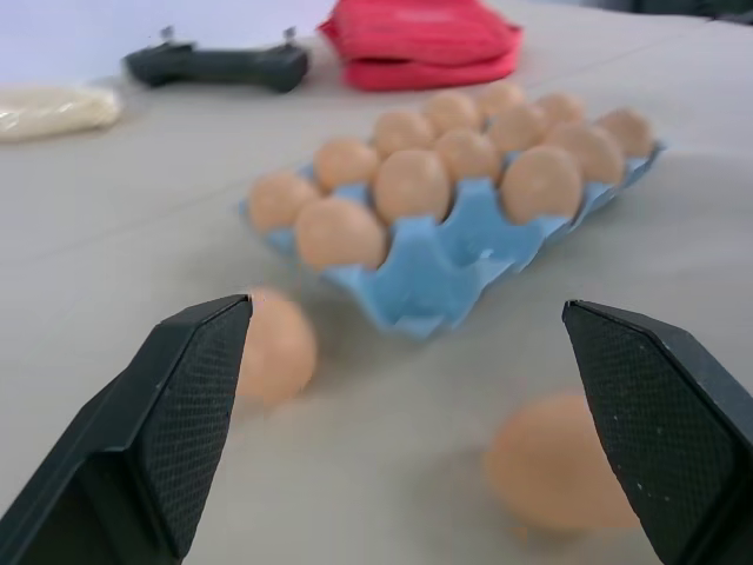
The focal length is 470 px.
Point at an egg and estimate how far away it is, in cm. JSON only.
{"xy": [278, 364], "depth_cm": 16.1}
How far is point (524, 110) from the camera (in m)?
0.278
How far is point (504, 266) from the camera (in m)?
0.191
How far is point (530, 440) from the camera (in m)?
0.124
